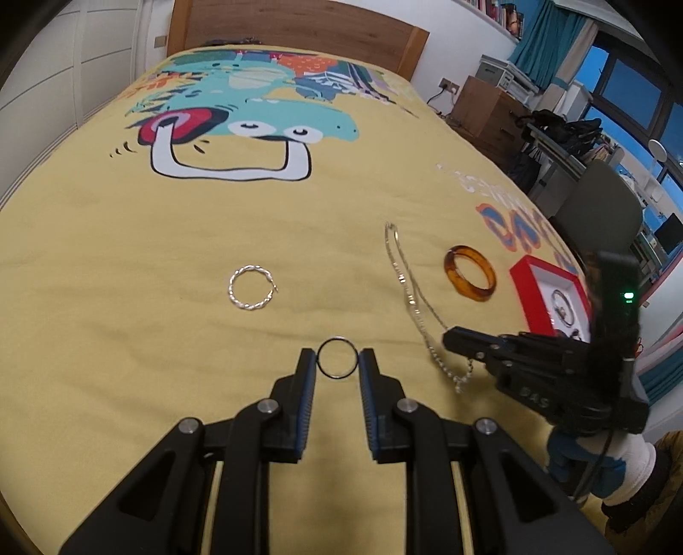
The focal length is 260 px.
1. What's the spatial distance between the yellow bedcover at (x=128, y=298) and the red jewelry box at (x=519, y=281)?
45.1 centimeters.
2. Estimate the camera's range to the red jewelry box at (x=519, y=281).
30.3 centimeters.
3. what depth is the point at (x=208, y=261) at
21.2 centimeters.
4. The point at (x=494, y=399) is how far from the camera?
20.3 centimeters.
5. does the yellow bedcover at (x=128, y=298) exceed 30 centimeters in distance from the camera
No.
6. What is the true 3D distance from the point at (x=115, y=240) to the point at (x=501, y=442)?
32.6 centimeters.
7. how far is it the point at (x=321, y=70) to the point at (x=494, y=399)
128.3 centimeters.
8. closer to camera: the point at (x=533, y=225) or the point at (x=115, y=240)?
The point at (x=115, y=240).
